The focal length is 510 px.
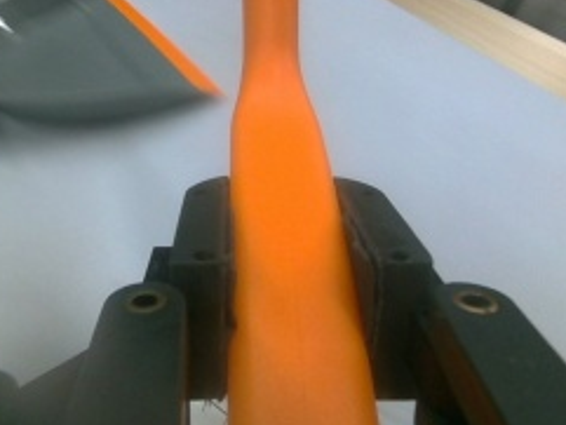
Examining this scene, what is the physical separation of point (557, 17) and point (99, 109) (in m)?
1.94

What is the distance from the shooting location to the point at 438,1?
0.46 m

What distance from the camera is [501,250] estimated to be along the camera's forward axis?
24.7cm

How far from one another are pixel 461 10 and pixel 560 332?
0.33m

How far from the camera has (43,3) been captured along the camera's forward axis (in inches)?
14.70

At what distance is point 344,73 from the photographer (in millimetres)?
341

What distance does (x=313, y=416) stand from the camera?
2.80 inches

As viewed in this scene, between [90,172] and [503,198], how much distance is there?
0.713 ft

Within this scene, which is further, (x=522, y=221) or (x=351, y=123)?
(x=351, y=123)

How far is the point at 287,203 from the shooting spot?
91 millimetres

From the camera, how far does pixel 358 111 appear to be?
314 mm

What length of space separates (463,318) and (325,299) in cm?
2.2

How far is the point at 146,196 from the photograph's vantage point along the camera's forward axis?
26.0cm

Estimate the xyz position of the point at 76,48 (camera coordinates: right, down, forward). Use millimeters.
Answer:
(-148, -118, 348)

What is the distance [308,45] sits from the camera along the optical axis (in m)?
0.36

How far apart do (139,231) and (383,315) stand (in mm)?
186

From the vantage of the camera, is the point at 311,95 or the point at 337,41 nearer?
the point at 311,95

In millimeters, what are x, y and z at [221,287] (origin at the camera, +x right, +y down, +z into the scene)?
(-9, 11, 78)

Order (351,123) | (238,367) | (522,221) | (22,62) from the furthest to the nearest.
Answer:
(22,62), (351,123), (522,221), (238,367)

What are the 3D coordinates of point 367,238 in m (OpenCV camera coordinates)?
(0.013, 0.004, 0.085)

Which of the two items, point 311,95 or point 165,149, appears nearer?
point 165,149

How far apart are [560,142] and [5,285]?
0.990ft

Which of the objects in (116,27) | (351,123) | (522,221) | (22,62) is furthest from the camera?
(116,27)
